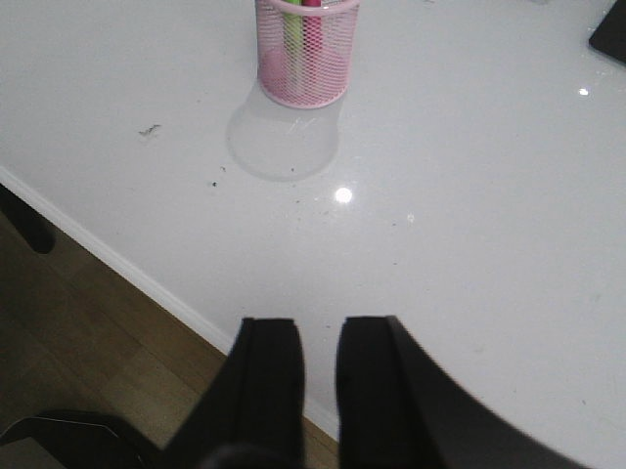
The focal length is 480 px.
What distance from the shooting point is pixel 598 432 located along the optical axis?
11.71 inches

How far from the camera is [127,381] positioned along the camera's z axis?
41.50 inches

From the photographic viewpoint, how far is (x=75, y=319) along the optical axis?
111.5cm

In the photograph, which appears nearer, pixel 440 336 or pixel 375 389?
pixel 375 389

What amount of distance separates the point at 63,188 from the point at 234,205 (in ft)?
0.416

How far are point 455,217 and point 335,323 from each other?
0.128m

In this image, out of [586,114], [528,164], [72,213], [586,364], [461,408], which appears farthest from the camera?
[586,114]

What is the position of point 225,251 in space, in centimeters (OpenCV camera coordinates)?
(-6.0, 2.0, 34.2)

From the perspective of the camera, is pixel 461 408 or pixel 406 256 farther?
pixel 406 256

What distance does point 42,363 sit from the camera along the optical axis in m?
1.063

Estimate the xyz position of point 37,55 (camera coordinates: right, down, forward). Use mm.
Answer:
(-238, -147, 426)

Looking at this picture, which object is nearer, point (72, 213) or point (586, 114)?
point (72, 213)

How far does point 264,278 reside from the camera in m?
0.334

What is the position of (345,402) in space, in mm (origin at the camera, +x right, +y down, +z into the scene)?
(7, 33, 90)

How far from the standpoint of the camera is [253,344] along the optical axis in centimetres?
10.2

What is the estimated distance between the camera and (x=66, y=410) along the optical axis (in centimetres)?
100.5

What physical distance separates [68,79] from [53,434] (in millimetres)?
723

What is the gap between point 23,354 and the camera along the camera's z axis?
1.071 m

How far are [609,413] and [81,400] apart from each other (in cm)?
102.2

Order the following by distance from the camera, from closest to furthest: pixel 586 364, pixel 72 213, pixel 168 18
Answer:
pixel 586 364, pixel 72 213, pixel 168 18

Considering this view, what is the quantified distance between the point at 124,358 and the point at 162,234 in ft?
2.776

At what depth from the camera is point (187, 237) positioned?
34.6 centimetres

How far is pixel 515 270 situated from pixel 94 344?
39.45 inches
